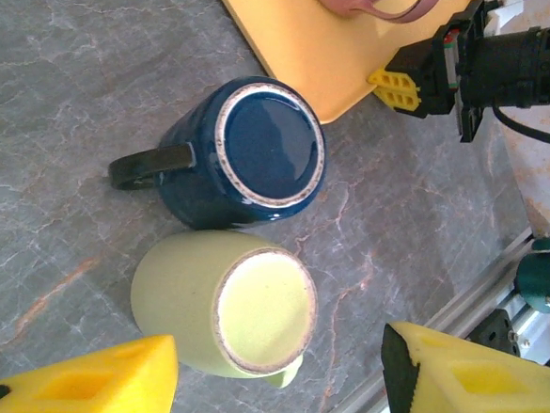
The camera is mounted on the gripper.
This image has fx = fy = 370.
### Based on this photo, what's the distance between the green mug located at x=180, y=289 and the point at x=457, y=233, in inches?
14.3 inches

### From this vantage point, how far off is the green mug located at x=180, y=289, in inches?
7.0 inches

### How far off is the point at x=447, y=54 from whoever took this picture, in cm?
28.4 centimeters

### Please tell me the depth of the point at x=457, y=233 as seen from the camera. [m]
0.431 meters

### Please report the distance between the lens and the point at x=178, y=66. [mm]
270 millimeters

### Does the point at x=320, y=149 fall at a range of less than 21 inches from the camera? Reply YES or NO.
YES

